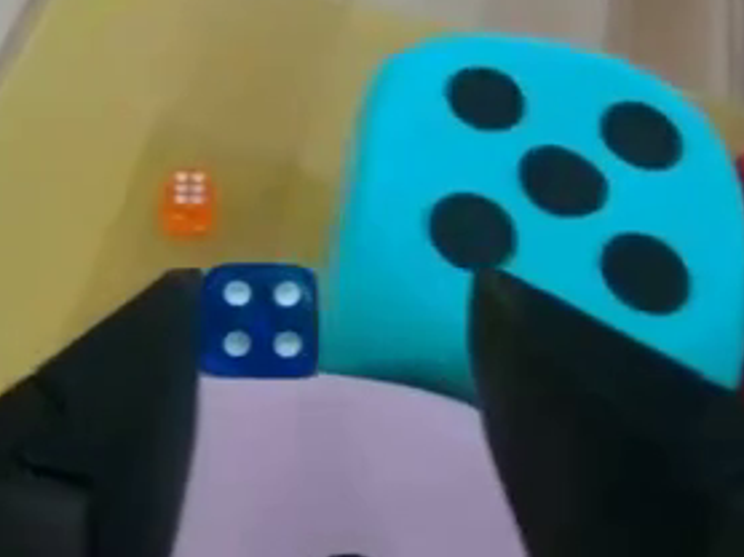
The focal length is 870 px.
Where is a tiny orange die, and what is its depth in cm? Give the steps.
Location: (188, 204)
Opposite edges: (187, 170), (187, 236)
Apparent size = 236 − 170 = 66 px
Actual size ≈ 1.9 cm
Depth = focal length × actual size / apparent size = 870 × 1.9 / 66 = 25.0 cm
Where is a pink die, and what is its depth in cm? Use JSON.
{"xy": [319, 512], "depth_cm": 13.2}
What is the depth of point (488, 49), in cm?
18.9
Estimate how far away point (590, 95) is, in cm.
18.3
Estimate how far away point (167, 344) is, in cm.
8.2
